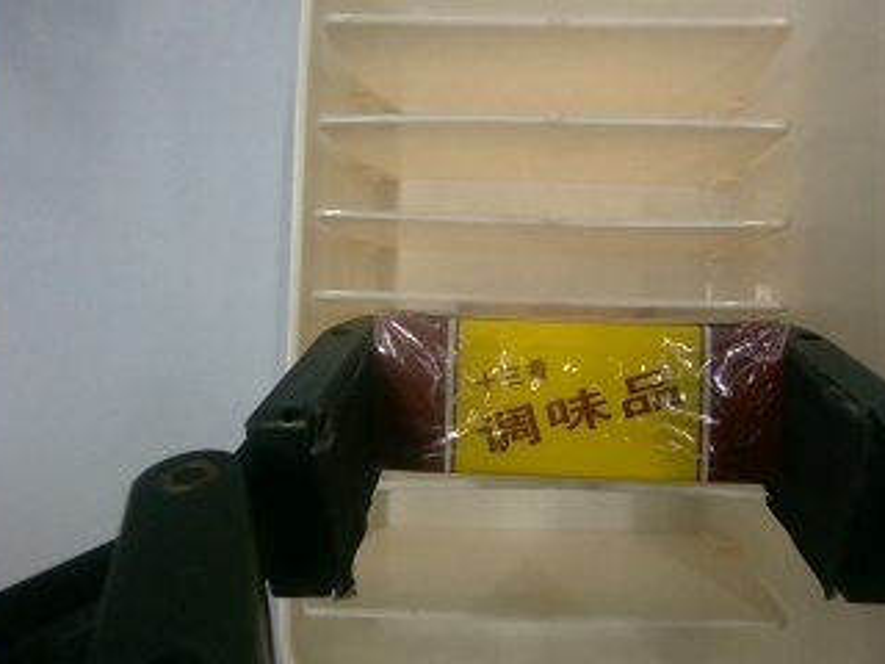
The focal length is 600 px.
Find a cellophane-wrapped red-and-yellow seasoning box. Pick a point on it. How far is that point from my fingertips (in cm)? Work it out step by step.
Where the fingertips would meet: at (552, 366), depth ≈ 11.2 cm
Cellophane-wrapped red-and-yellow seasoning box: at (515, 397), depth ≈ 7.9 cm
Ahead = object depth − fingertip depth = 7.9 − 11.2 = -3.3 cm
Right of the fingertips ≈ -0.7 cm
Down from the fingertips ≈ 0.2 cm
Straight-line distance = √(ahead² + right² + down²) = √((-3.3)² + (-0.7)² + 0.2²) = 3.4 cm
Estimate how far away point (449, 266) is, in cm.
21.3
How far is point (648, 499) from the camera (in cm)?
20.7
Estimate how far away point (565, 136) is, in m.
0.163
